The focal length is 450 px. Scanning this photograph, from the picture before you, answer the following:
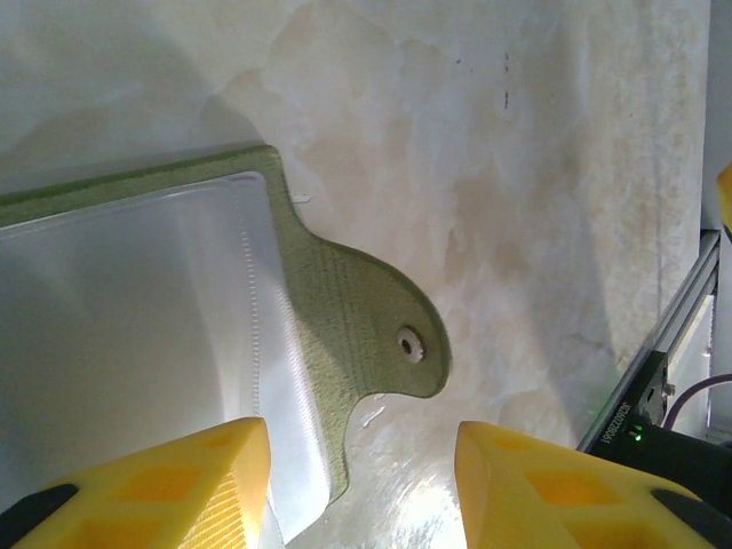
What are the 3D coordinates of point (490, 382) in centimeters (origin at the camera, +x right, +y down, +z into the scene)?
(5.7, 4.5, 19.6)

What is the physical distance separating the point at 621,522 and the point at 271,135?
101 millimetres

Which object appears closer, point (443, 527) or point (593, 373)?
point (443, 527)

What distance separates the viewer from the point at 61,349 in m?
0.078

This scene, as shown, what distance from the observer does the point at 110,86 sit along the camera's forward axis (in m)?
0.085

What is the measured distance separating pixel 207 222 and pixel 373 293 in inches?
1.72

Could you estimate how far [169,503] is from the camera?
6.1 centimetres

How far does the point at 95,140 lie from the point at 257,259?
1.56 inches

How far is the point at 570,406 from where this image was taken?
0.263 metres

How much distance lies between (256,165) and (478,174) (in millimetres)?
96

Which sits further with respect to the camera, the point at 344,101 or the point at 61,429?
the point at 344,101

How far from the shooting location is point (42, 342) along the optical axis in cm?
7.6

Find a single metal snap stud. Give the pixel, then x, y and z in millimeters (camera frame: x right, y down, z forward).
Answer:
[411,344], at (13, 17, 113)

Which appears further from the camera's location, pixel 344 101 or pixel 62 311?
pixel 344 101

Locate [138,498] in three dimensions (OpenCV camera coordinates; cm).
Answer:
(-3.3, 3.3, 6.6)

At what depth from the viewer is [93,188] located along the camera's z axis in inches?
3.30

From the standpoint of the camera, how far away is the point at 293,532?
0.121m

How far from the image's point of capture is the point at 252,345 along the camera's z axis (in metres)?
0.105
